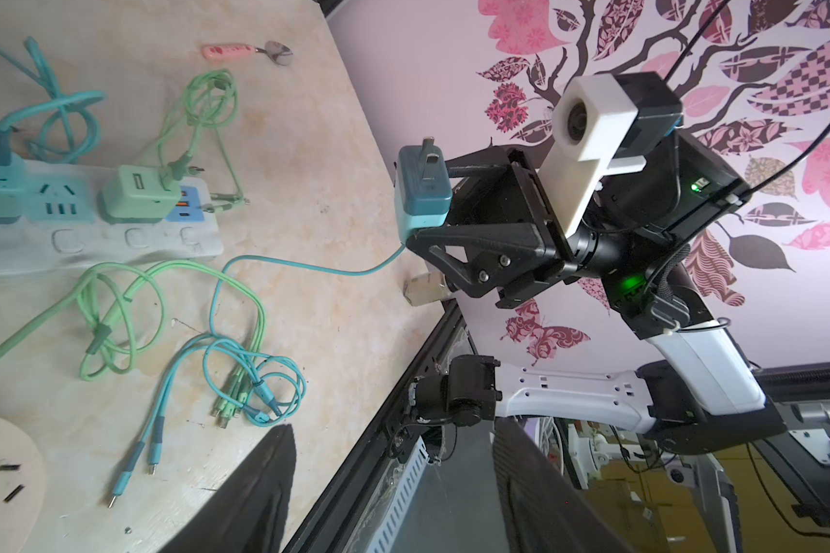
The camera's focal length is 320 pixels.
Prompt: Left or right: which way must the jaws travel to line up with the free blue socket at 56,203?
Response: left

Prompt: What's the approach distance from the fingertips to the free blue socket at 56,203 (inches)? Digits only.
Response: 6

